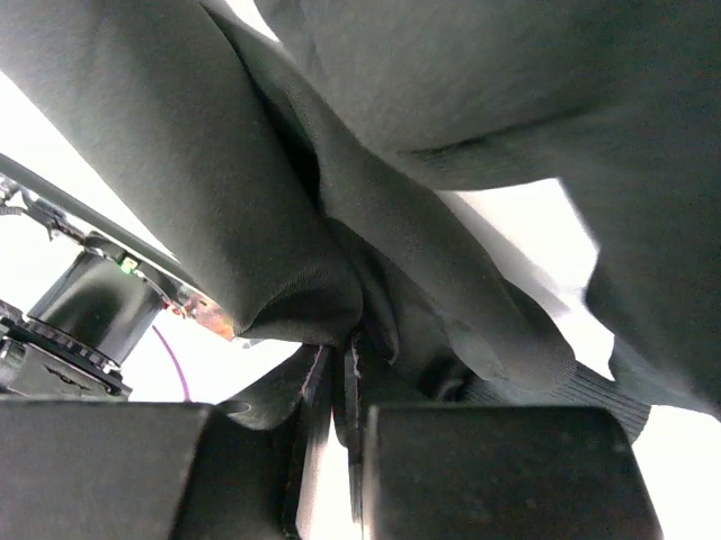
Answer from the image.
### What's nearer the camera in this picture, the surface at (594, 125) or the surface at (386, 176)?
The surface at (594, 125).

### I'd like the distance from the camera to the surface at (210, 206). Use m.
Approx. 0.104 meters.

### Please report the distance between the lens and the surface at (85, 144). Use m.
Approx. 0.102 meters.

